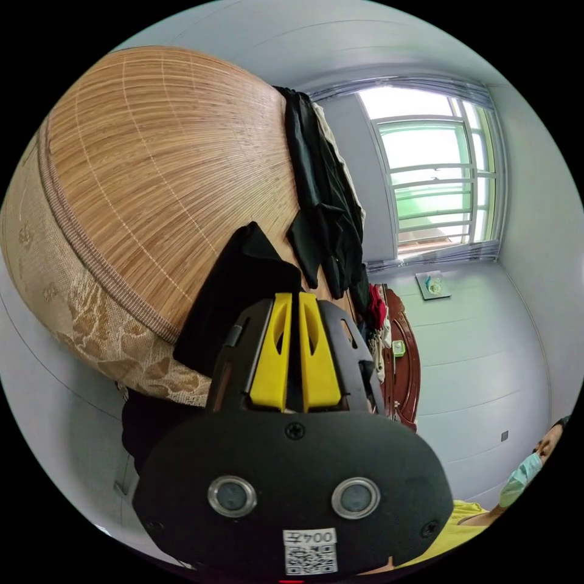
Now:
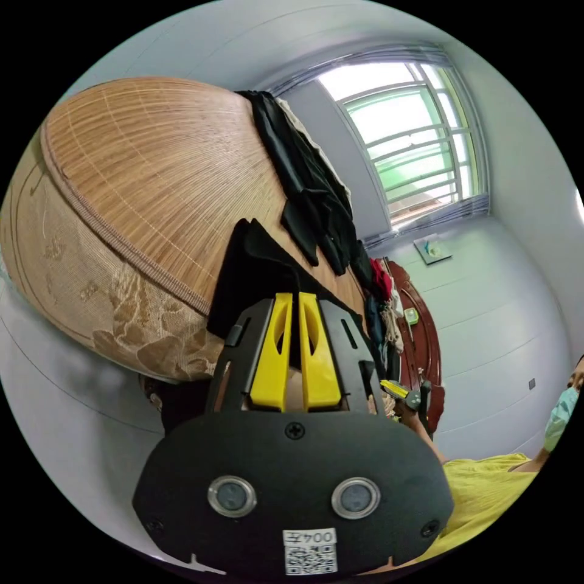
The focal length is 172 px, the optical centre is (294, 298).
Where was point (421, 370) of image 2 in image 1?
[397, 403]
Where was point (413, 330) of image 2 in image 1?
[397, 362]
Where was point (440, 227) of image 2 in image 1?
[445, 265]
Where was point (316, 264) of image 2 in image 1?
[314, 286]
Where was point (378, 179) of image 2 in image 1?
[394, 206]
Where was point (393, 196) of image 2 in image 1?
[406, 226]
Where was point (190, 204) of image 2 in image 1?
[181, 201]
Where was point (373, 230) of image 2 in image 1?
[378, 255]
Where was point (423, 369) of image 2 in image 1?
[399, 403]
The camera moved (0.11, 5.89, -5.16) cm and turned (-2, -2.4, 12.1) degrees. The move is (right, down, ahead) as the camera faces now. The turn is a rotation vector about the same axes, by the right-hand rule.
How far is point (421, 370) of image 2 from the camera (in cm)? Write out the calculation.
Match in image 1: (397, 403)
Lens distortion: too large to triangulate
Depth by eye ~ 193.6 cm
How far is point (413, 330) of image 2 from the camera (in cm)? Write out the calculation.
Match in image 1: (397, 362)
Lens distortion: too large to triangulate
Depth by eye ~ 234.5 cm
